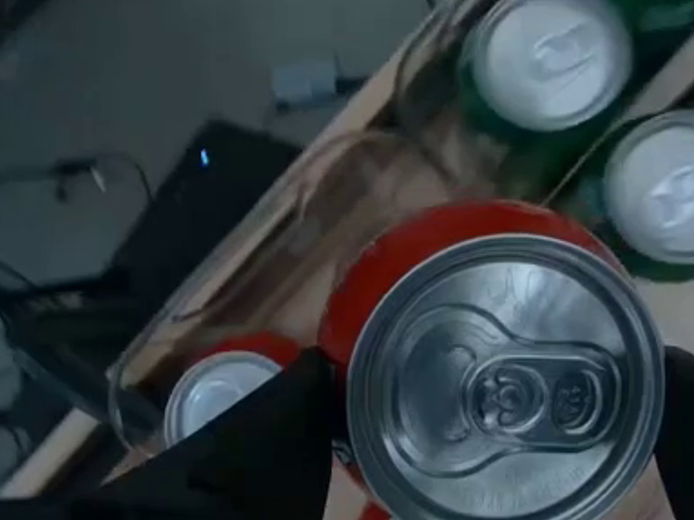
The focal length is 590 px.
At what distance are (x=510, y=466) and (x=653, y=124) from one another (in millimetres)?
150

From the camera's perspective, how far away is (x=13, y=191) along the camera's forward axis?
1.279 m

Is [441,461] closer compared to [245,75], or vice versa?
[441,461]

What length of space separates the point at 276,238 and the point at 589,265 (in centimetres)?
25.9

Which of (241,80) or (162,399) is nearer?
(162,399)

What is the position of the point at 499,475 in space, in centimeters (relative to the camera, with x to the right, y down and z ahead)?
(2.6, 3.6, 9.5)

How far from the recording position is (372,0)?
1.154 meters

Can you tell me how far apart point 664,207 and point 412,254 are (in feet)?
0.444

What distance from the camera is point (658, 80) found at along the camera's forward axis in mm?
311

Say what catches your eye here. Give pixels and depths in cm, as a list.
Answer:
- red can (504, 395): 9.5 cm

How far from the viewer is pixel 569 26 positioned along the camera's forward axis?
19.9 centimetres

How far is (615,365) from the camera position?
0.305 ft

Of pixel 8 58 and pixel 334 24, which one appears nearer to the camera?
pixel 334 24

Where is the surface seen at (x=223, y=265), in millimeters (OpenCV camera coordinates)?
(-68, 3, 342)

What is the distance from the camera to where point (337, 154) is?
0.333 m

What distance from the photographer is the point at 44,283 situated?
49.32 inches

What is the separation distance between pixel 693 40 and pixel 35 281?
125.8 centimetres

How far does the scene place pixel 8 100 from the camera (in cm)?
129.4
